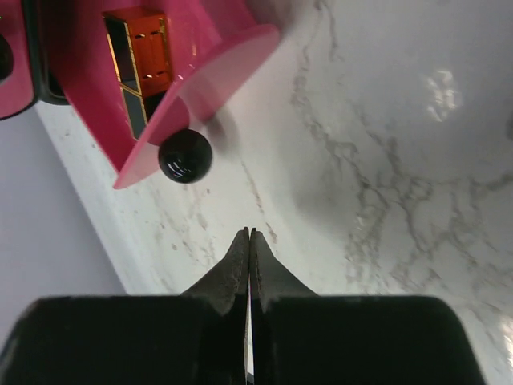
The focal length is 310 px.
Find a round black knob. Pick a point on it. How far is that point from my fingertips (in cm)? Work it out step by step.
Where the fingertips would meet: at (251, 237), depth ≈ 14.9 cm
Round black knob: at (186, 151), depth ≈ 16.3 cm
Ahead = object depth - fingertip depth = 16.3 - 14.9 = 1.4 cm
Right of the fingertips ≈ -3.4 cm
Down from the fingertips ≈ -4.2 cm
Distance = √(ahead² + right² + down²) = √(1.4² + (-3.4)² + (-4.2)²) = 5.6 cm
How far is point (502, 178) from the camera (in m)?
0.089
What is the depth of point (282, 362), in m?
0.031
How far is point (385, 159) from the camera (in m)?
0.114
